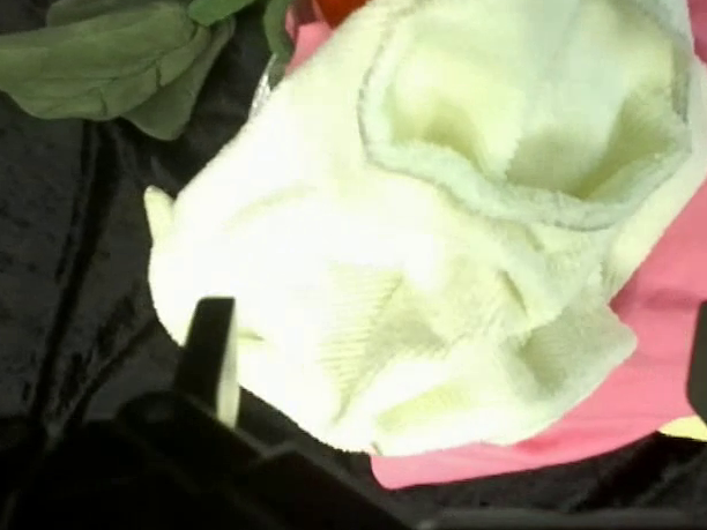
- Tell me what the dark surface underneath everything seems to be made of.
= Black velvety fabric
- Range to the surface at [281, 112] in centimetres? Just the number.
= 22.2
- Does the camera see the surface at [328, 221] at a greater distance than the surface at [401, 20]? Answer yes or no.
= yes
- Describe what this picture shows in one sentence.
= A crumpled, pale fuzzy cloth item lies on top of something pink on a dark surface, with green leaf-like shapes nearby and dark gripper fingers at the edges.
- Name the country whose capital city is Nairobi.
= Kenya
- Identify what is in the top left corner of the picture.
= It is a cluster of dull green, leaf-shaped pieces.
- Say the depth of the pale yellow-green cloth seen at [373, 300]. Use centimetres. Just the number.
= 23.5
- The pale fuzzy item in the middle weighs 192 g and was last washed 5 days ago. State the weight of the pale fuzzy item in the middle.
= 192 g
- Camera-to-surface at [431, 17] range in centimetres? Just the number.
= 19.2
